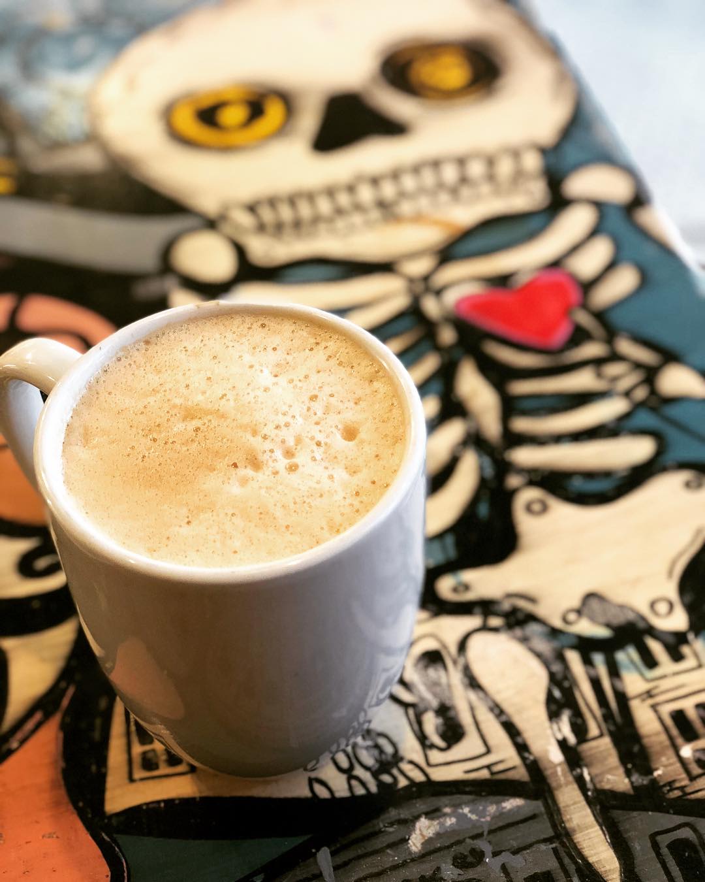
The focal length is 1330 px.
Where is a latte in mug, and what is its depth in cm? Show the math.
Position in the image: (234, 439)
Endpoints: (62, 466), (403, 413)
Span in the image = √((403 − 62)² + (466 − 413)²) = 345 px
Actual span ≈ 7.6 cm
Distance from the camera = focal length × actual span ÷ span in the image = 1330 × 7.6 ÷ 345 = 29.3 cm
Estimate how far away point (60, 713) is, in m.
0.325
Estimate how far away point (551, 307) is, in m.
0.403
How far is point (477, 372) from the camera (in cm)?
38.6
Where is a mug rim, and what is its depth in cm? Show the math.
Position in the image: (189, 572)
Endpoints: (33, 456), (425, 440)
Span in the image = √((425 − 33)² + (456 − 440)²) = 392 px
Actual span ≈ 8.4 cm
Distance from the camera = focal length × actual span ÷ span in the image = 1330 × 8.4 ÷ 392 = 28.5 cm
